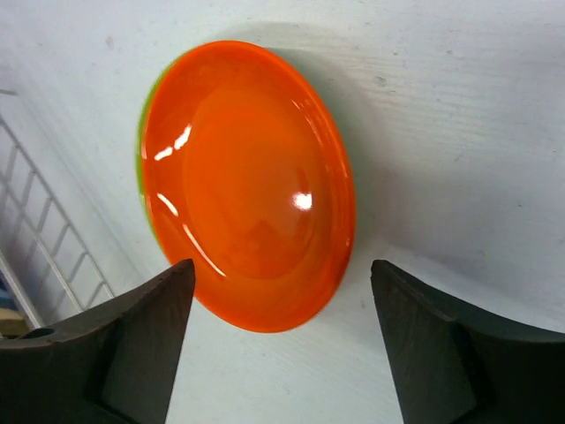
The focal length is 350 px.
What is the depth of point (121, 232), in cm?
28.8
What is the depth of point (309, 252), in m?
0.173
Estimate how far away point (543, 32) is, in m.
0.117
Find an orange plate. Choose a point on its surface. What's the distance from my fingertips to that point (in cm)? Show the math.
Where the fingertips would meet: at (282, 269), depth ≈ 14.9 cm
Orange plate: at (245, 181), depth ≈ 19.1 cm
Ahead = object depth - fingertip depth = 19.1 - 14.9 = 4.2 cm
Right of the fingertips ≈ -2.0 cm
Down from the fingertips ≈ -4.1 cm
Straight-line distance = √(ahead² + right² + down²) = √(4.2² + (-2.0)² + (-4.1)²) = 6.2 cm
